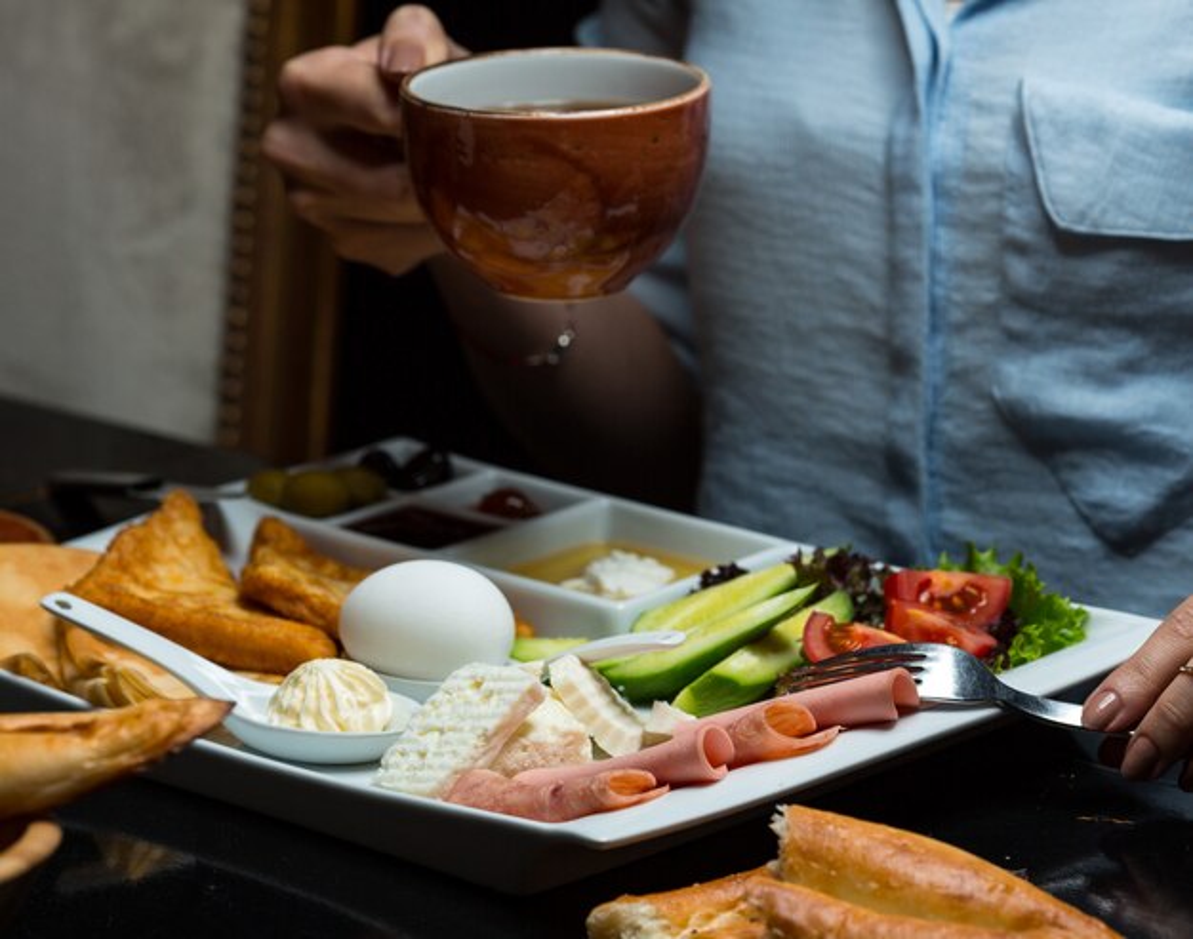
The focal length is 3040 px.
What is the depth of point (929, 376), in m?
1.096
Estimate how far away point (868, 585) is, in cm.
95.4
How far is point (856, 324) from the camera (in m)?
1.122
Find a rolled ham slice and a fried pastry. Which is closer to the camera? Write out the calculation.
Rolled ham slice: pixel (555, 793), depth ≈ 78.6 cm
Fried pastry: pixel (195, 595), depth ≈ 95.9 cm
Depths: 78.6 < 95.9
Closer: rolled ham slice
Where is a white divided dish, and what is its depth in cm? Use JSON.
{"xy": [610, 532], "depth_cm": 108.2}
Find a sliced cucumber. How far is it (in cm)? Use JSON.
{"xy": [698, 650], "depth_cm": 89.2}
